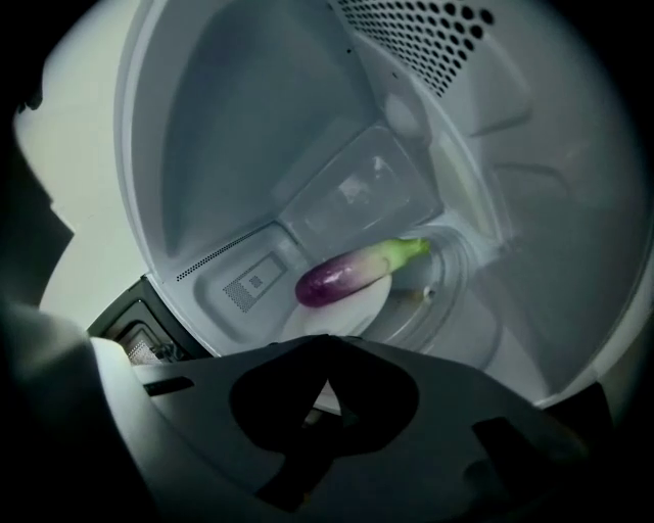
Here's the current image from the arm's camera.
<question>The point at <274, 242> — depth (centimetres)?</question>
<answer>32 cm</answer>
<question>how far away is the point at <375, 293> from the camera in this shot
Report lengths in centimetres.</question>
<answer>13 cm</answer>
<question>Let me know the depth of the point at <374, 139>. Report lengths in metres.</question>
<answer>0.20 m</answer>
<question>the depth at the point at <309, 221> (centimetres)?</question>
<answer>33 cm</answer>
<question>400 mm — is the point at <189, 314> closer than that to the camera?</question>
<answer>Yes</answer>
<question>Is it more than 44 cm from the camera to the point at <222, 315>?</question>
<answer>No</answer>
